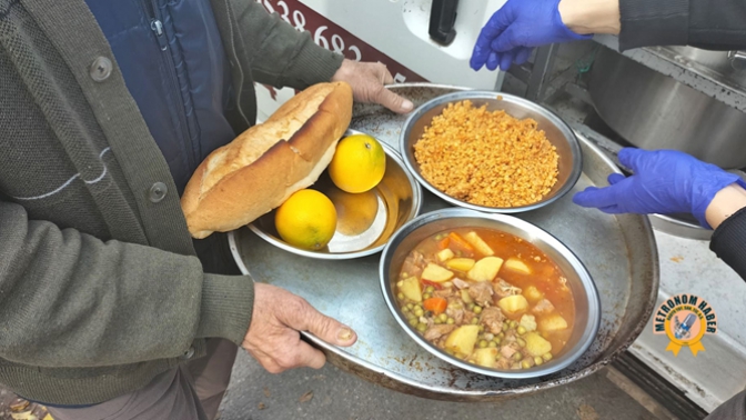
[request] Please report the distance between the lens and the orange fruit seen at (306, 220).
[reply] Somewhere near 67.6 cm.
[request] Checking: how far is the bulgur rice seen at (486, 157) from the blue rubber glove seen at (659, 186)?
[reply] 19.7 cm or so.
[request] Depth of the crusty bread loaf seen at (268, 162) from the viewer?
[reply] 66.5 cm.
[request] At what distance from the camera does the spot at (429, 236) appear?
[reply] 71.1 cm.
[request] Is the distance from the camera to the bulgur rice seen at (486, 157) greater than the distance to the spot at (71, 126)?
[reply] Yes
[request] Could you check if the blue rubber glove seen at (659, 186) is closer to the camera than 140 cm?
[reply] Yes
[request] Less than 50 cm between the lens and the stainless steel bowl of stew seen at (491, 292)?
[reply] No
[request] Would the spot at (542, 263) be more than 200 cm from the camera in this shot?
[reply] No
